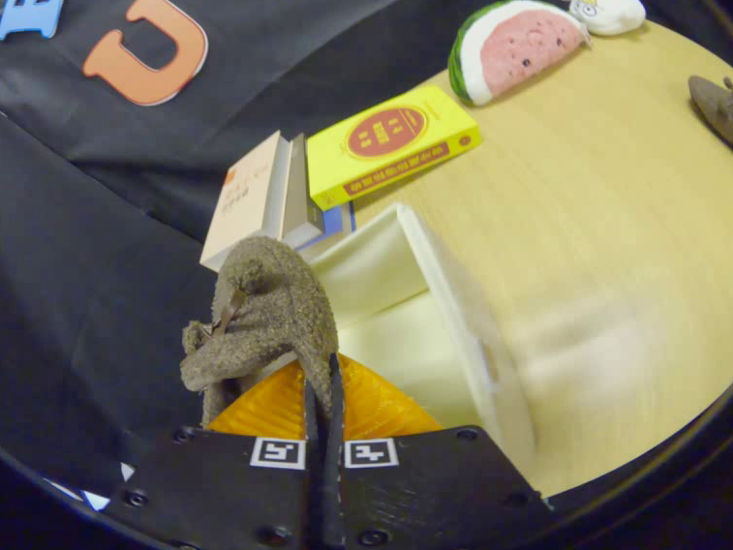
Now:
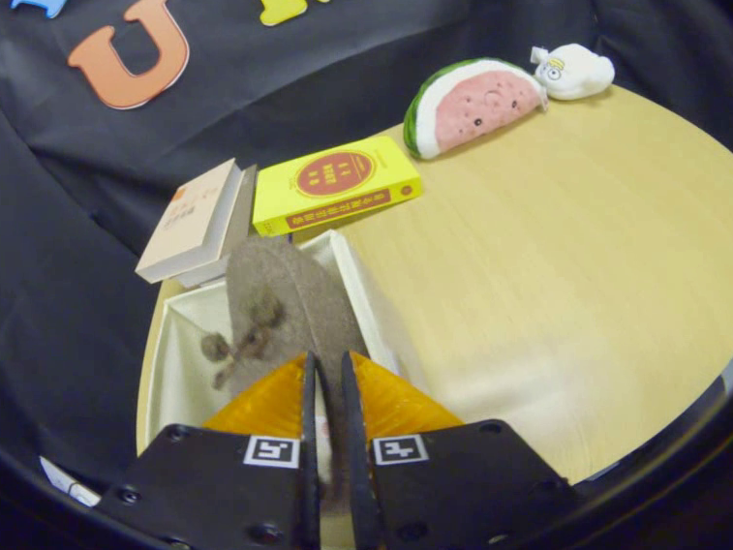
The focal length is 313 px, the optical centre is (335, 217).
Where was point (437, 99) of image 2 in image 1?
[478, 42]
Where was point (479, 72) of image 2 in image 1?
[515, 12]
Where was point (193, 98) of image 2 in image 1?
[224, 79]
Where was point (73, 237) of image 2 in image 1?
[133, 235]
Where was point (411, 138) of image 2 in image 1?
[459, 86]
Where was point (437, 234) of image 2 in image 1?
[503, 187]
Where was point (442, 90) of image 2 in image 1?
[481, 33]
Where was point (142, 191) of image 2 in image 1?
[194, 179]
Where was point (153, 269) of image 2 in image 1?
[219, 255]
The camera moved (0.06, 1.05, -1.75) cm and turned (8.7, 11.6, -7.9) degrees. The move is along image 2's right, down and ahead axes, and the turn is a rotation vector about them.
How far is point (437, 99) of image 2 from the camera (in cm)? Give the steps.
Same point in image 1: (478, 42)
Lens distortion: too large to triangulate
Estimated depth ~ 47.9 cm
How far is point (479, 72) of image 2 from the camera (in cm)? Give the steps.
Same point in image 1: (515, 12)
Lens distortion: too large to triangulate
Estimated depth ~ 45.1 cm
